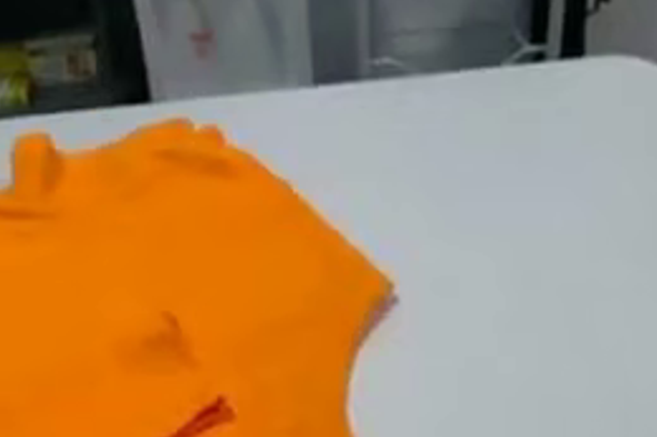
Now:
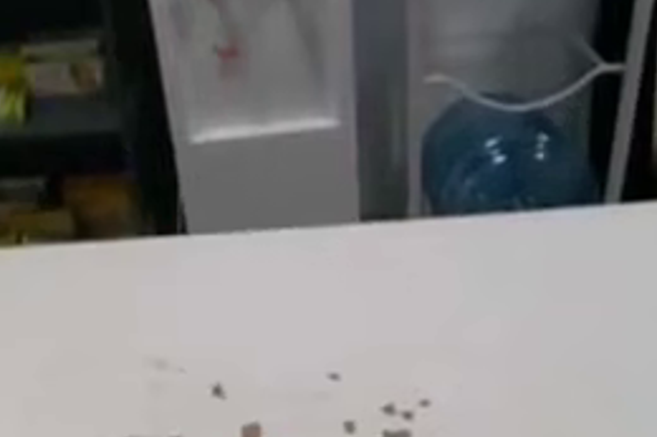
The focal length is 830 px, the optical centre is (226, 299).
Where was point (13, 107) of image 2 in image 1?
[18, 93]
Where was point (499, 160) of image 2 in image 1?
hidden
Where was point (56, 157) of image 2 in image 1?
hidden
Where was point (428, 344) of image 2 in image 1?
[270, 146]
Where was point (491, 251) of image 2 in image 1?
[326, 102]
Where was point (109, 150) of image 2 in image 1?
hidden
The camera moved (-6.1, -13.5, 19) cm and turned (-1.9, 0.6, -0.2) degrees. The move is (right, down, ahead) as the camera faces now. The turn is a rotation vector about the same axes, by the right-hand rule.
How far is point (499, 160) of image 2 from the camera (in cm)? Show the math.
Match in image 1: hidden, so can't triangulate
Estimated depth ≈ 143.0 cm
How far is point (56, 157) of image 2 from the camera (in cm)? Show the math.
Match in image 1: hidden, so can't triangulate
Estimated depth ≈ 169.5 cm
